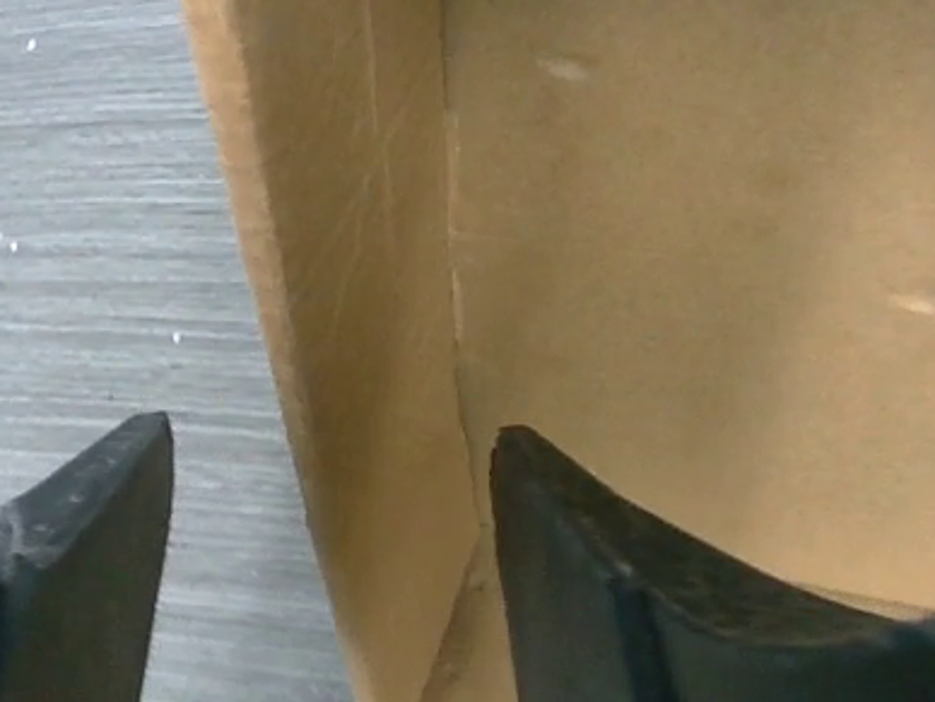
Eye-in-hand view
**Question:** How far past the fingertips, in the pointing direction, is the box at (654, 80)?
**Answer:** 4.3 centimeters

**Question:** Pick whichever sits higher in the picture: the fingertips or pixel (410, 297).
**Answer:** pixel (410, 297)

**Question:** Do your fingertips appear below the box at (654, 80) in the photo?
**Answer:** yes

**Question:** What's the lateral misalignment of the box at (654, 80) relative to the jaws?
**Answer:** 5.2 centimeters to the right

